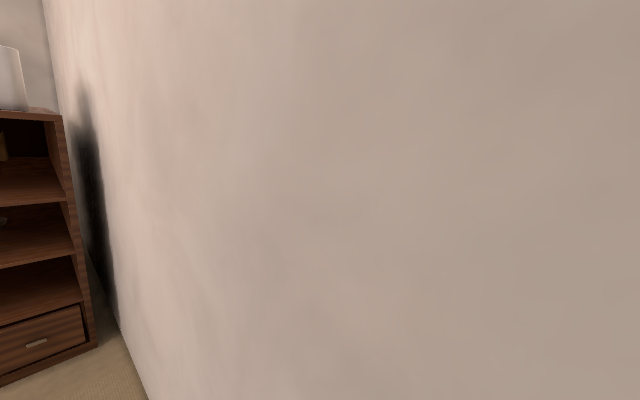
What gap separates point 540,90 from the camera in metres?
0.17

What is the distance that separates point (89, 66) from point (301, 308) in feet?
5.18

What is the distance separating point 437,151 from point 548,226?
3.59 inches

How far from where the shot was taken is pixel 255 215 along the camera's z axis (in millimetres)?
417

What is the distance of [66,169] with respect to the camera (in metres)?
1.25

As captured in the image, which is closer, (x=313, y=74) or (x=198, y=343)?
(x=313, y=74)

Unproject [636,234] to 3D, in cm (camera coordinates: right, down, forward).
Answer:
(18.2, 2.0, 14.9)

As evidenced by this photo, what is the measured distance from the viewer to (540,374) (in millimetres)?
188

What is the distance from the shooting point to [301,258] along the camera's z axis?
0.35 m

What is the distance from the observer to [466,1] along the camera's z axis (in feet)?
0.62

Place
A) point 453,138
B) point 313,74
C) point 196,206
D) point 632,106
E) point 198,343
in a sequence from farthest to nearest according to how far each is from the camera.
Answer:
point 198,343
point 196,206
point 313,74
point 453,138
point 632,106

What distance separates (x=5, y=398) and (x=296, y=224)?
194.8 cm

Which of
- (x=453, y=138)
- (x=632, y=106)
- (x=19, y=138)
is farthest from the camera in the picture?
(x=19, y=138)

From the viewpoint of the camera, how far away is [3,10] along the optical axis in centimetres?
226.3

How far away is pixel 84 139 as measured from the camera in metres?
1.67

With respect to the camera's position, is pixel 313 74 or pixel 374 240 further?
pixel 313 74

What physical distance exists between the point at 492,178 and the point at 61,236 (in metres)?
2.08

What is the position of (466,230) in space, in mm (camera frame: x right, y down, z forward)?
(119, 25, 209)

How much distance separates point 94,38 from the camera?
3.507 feet

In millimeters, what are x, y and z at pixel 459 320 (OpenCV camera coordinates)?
(120, 104, 222)

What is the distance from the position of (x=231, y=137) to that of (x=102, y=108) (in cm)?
111.9

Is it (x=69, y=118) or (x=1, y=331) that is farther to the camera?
(x=69, y=118)

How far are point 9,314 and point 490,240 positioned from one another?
2049 millimetres
